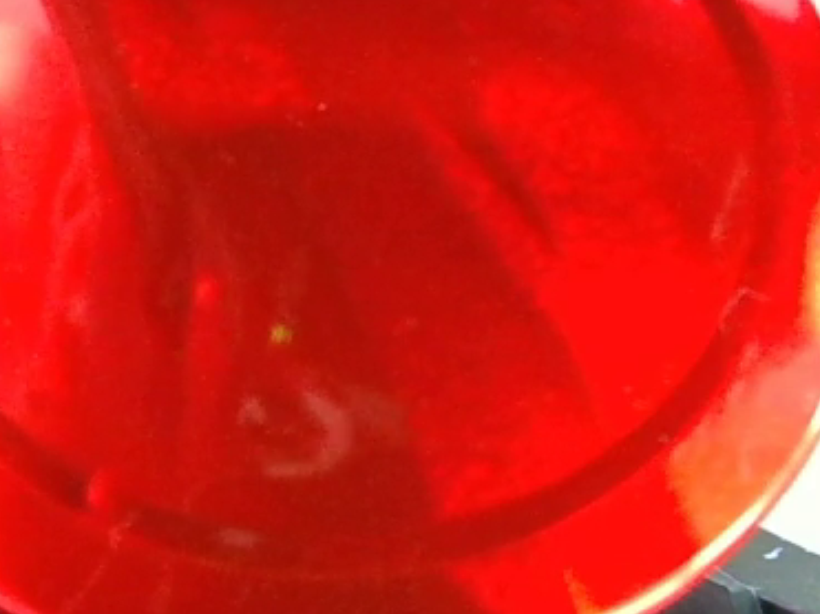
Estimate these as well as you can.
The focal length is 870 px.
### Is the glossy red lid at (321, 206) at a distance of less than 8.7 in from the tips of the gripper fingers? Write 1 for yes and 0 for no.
1

